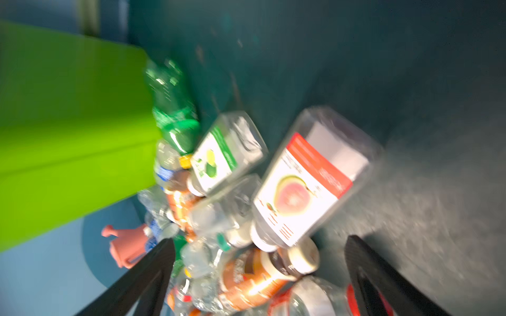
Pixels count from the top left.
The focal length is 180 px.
The red label seen at (327, 174) stays still: does the gripper need to go right to line up with it?
yes
To drag the red label seen at (327, 174) across to the brown bottle seen at (255, 275), does it go up or down in the image?
down
is the brown bottle seen at (255, 275) farther from the camera than the red label seen at (327, 174) or closer? one word please
farther
